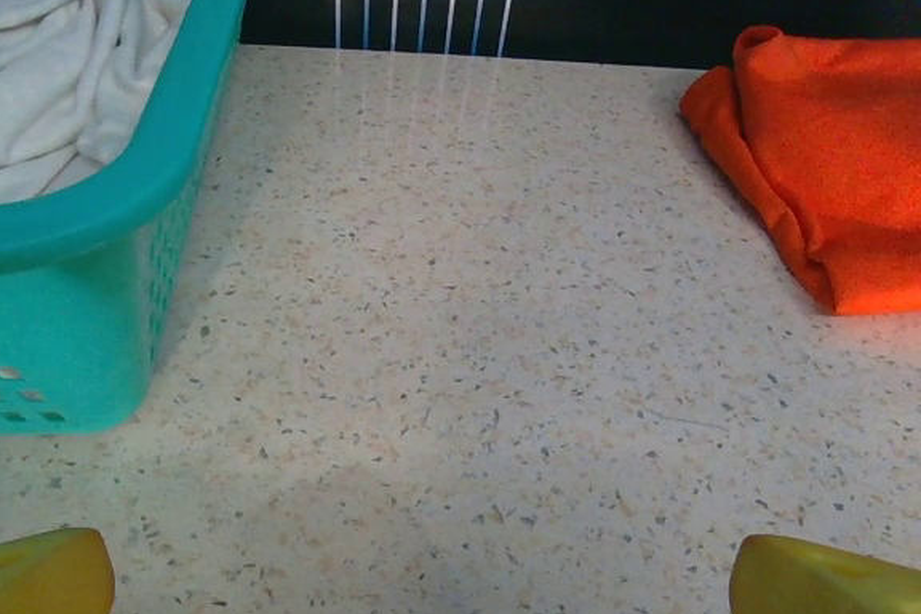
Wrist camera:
In the image from the wrist camera, what shift lines the gripper up on the cloth located at (x=809, y=123) (cm)? No need to be exact.
right by 18 cm, up by 3 cm
How far should the end effector advance along its axis to be level with the cloth located at (x=809, y=123) (cm)? No need to be exact.
24 cm
